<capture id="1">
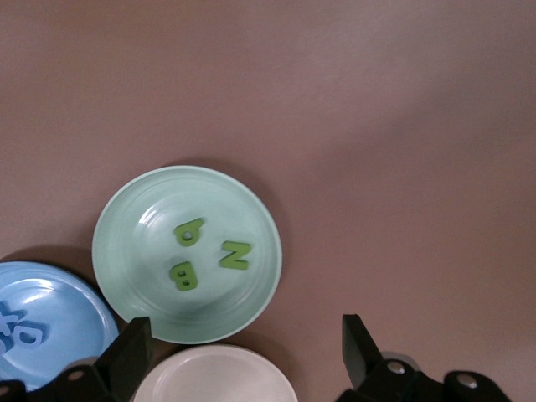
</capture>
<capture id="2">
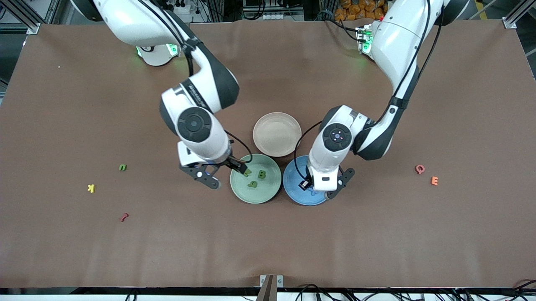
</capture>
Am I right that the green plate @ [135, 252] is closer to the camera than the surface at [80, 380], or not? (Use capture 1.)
No.

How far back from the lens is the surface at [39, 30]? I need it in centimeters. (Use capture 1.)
31.7

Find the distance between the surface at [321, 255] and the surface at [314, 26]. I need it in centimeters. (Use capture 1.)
24.4

